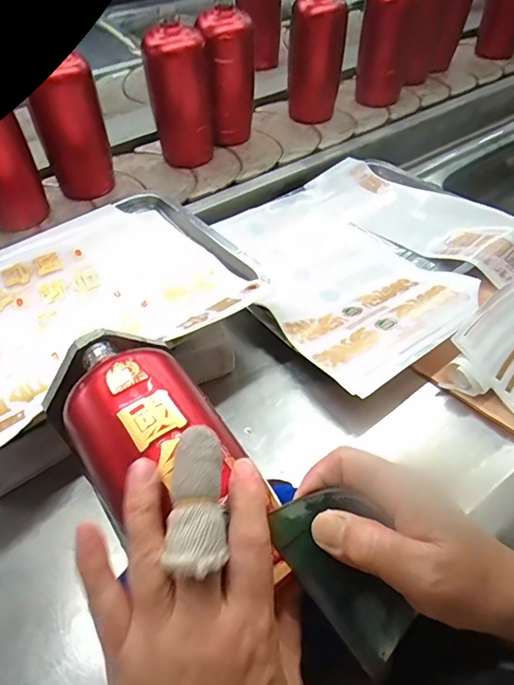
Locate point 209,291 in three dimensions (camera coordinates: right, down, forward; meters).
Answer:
(-0.047, -0.050, 0.461)

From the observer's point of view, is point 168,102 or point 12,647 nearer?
point 12,647

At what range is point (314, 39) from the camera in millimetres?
698

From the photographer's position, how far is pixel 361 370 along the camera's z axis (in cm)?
40.9

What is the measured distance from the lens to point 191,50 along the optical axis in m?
0.60

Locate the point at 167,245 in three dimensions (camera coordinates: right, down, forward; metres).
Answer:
(-0.100, -0.108, 0.519)

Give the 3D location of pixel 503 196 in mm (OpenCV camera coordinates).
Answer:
(481, -285, 911)

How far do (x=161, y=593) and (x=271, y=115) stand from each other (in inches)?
31.44

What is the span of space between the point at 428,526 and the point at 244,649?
100mm

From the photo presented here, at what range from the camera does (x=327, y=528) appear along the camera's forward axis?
0.759 ft

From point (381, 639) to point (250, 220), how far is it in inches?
19.50

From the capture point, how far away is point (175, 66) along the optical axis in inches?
23.76

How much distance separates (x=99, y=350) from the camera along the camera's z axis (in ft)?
1.05

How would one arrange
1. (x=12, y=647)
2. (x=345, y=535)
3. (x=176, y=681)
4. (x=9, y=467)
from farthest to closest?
(x=9, y=467)
(x=12, y=647)
(x=345, y=535)
(x=176, y=681)

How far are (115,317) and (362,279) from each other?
279 mm

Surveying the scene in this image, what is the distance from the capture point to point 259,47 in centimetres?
92.6

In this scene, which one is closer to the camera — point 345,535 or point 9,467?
point 345,535

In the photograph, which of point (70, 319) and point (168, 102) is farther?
point (168, 102)

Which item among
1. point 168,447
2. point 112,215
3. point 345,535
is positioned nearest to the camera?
point 345,535

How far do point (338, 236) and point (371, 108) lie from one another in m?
0.38

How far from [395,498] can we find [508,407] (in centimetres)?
22.7

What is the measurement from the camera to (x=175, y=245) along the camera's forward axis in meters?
0.52

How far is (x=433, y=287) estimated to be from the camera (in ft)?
1.61
